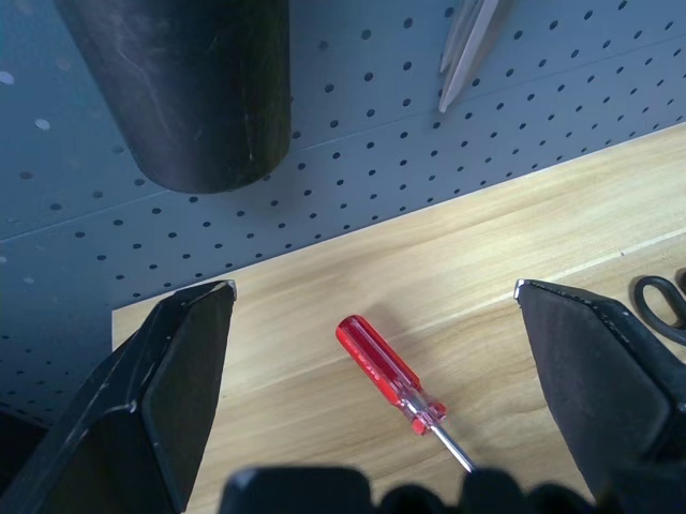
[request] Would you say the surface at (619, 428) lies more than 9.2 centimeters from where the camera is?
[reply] no
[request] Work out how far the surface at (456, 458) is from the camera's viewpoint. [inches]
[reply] Maybe 8.8 inches.
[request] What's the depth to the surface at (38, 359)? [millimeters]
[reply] 332 millimeters.
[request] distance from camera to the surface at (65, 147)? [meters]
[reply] The surface at (65, 147) sits about 0.204 meters away.
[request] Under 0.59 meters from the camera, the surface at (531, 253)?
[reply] yes
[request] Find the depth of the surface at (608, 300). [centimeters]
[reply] Its depth is about 8.1 centimeters.
